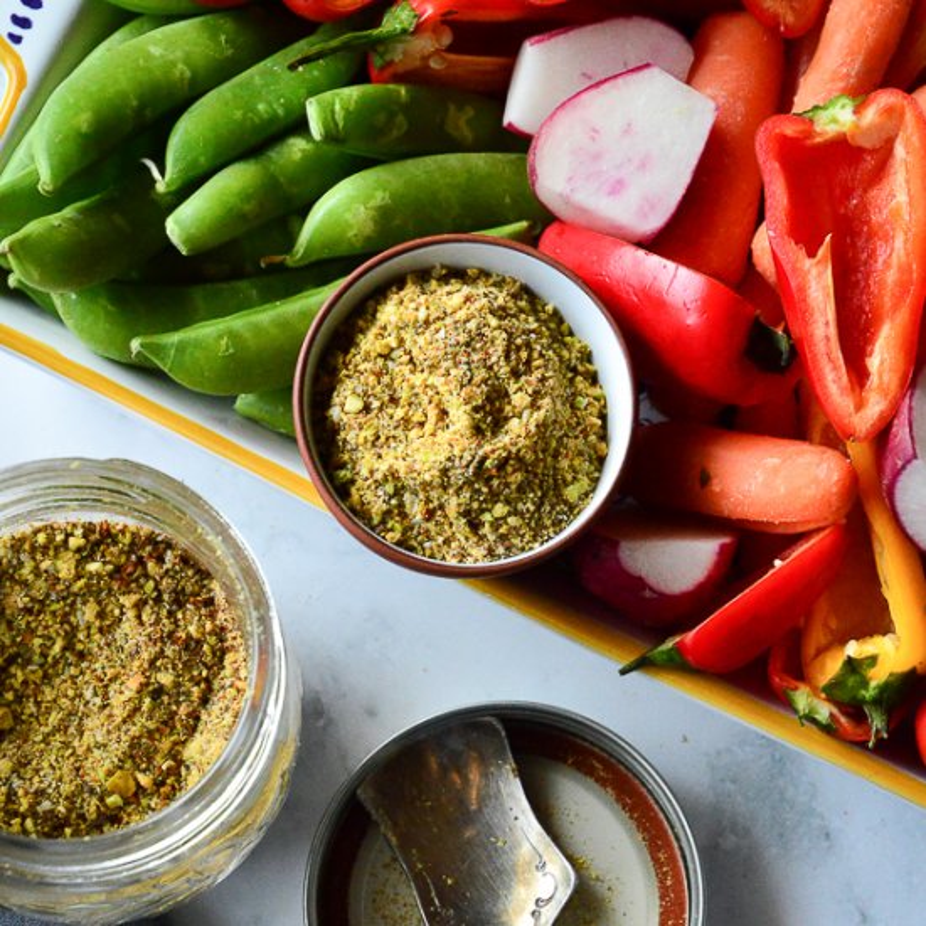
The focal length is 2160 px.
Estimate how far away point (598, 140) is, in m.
0.421
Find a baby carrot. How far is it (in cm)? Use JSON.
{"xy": [728, 147], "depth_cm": 42.3}
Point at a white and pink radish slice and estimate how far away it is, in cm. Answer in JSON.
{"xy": [586, 63], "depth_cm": 42.8}
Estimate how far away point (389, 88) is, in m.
0.425
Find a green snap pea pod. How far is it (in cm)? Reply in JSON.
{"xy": [170, 305], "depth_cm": 43.7}
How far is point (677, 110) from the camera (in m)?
0.417
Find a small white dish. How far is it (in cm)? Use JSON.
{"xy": [536, 282], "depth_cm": 42.2}
